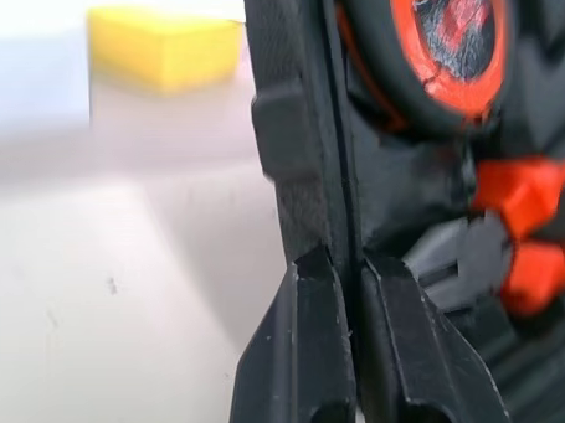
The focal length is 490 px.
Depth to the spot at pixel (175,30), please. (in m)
0.372
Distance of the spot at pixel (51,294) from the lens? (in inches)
7.0
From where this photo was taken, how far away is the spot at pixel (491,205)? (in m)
0.122
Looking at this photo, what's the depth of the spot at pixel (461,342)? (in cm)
6.8
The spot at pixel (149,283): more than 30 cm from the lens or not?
nope
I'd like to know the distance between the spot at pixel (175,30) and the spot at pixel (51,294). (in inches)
10.0
